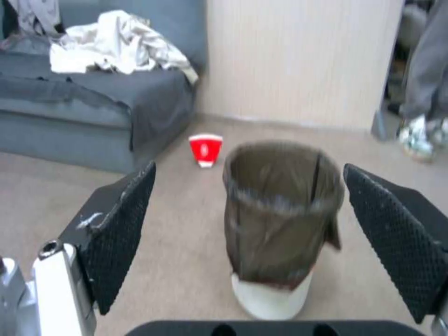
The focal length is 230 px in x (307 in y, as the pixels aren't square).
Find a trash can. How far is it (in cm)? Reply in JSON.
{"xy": [280, 224], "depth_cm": 39.6}
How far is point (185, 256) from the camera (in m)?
0.637
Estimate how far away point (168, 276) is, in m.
0.586
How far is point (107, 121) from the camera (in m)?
0.859
